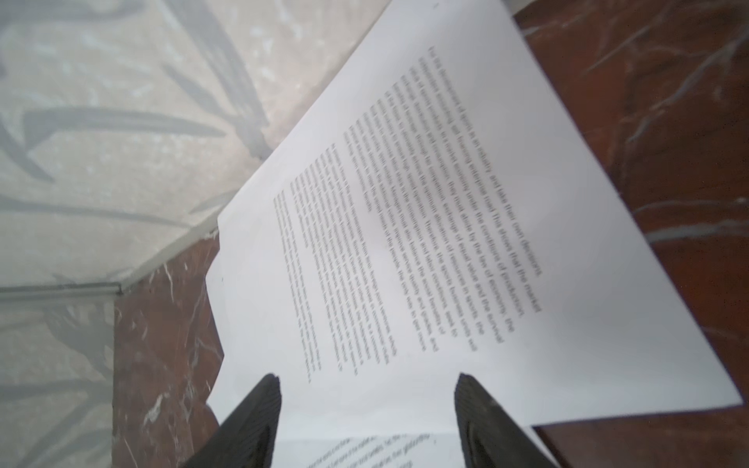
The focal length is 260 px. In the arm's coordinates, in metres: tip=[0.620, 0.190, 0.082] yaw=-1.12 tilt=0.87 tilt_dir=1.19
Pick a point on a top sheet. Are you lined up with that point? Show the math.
Top sheet: pixel (446, 243)
Going straight down, the gripper lands at: (433, 348)
Offset right in the picture ~ 0.010 m
Offset up in the picture ~ 0.053 m
Picture right, in the arm's axes = (cos(yaw), sin(yaw)) = (cos(-1.12), sin(-1.12)) = (0.436, -0.900)
Picture up, in the arm's axes = (-sin(yaw), cos(yaw)) = (0.900, 0.436)
Move = offset right * picture right + offset up * picture up = 0.010 * (0.436, -0.900) + 0.053 * (0.900, 0.436) = (0.052, 0.014) m
Goal = tip + move = (0.620, 0.190) + (0.052, 0.014) = (0.672, 0.204) m
Distance to move = sqrt(0.052**2 + 0.014**2) = 0.054 m
Lined up (within 0.02 m)? 0.054 >= 0.02, so no
